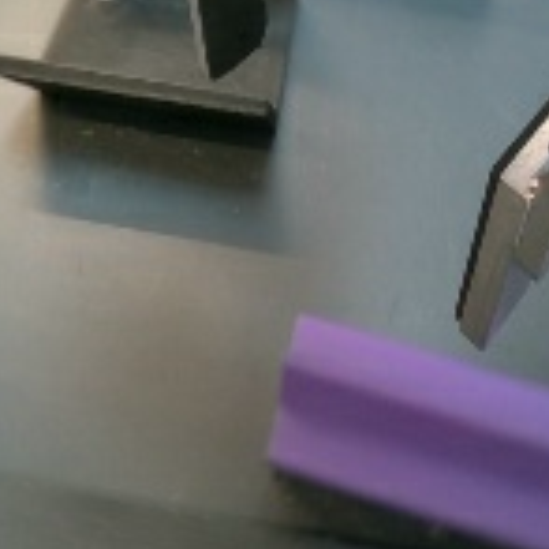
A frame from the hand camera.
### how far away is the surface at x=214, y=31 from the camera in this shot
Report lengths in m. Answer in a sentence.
The z-distance from the camera to the surface at x=214, y=31 is 0.155 metres.

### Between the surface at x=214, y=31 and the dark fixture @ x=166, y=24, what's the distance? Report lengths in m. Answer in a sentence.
As the crow flies, the surface at x=214, y=31 to the dark fixture @ x=166, y=24 is 0.163 metres.

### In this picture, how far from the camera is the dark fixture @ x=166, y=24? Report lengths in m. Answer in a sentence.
From the lens, the dark fixture @ x=166, y=24 is about 0.305 metres away.

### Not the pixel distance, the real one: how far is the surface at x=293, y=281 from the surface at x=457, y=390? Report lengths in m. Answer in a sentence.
In the real scene, the surface at x=293, y=281 and the surface at x=457, y=390 are separated by 0.081 metres, point to point.

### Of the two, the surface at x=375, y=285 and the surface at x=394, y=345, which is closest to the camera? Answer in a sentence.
Of the two, the surface at x=375, y=285 and the surface at x=394, y=345, the one nearest the camera is the surface at x=394, y=345.

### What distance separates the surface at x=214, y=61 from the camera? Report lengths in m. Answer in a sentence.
The surface at x=214, y=61 has a depth from the camera of 0.160 metres.

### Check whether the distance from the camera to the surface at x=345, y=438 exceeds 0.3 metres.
Nope.

